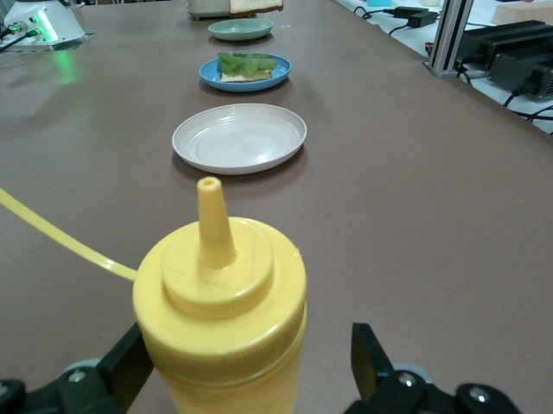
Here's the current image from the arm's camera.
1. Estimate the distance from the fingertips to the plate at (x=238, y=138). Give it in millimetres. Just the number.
396
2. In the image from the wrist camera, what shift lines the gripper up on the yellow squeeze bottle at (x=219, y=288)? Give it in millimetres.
left: 8; up: 41
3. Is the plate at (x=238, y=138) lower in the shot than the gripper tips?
no
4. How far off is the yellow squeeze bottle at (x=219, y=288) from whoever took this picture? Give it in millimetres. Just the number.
107
